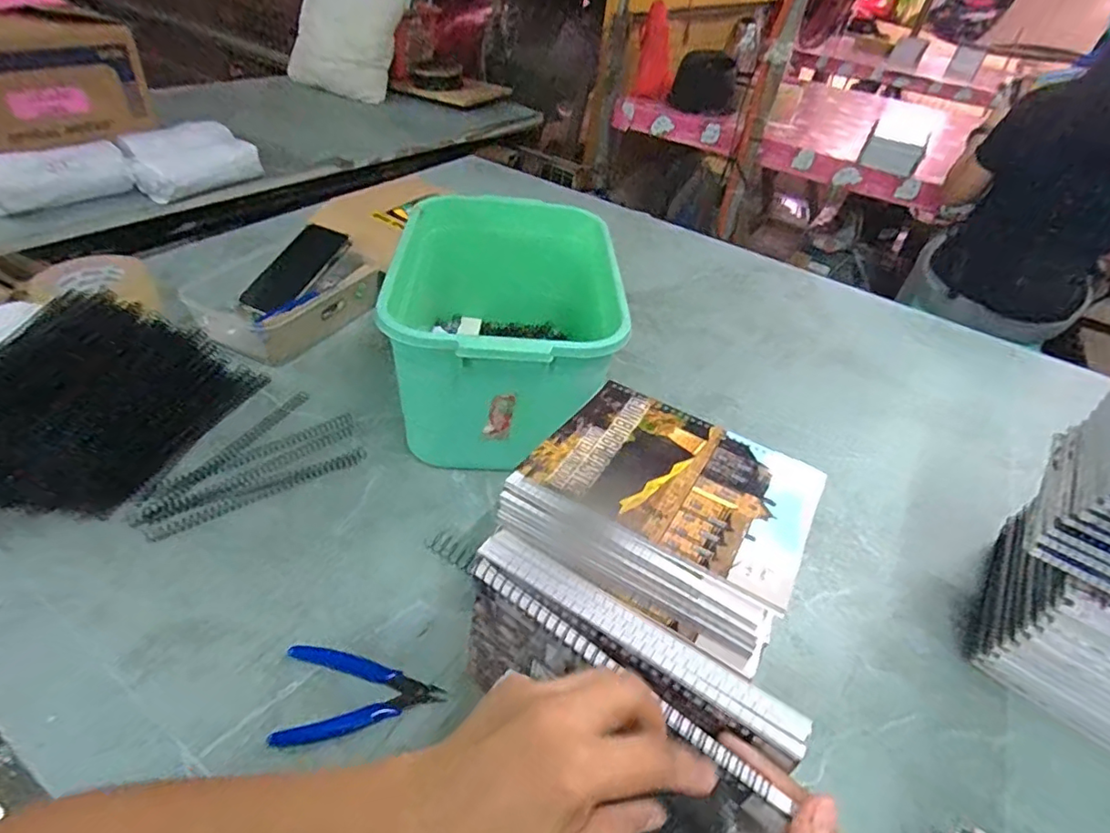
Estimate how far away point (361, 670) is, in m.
0.434
